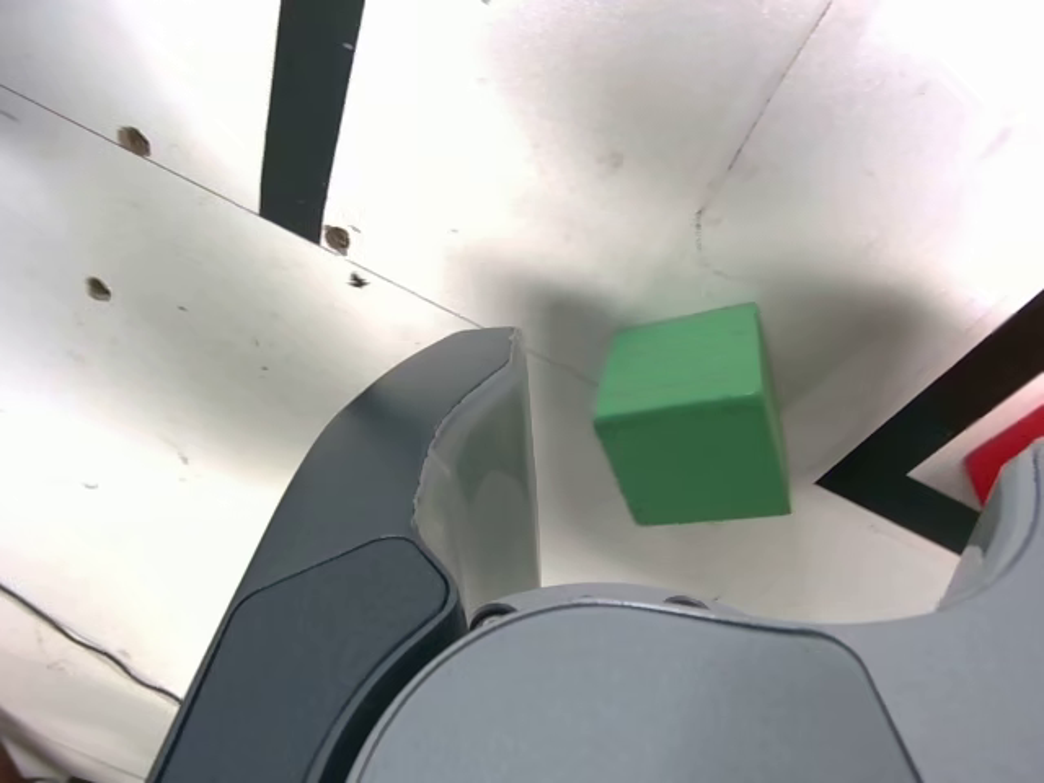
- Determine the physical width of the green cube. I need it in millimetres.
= 40
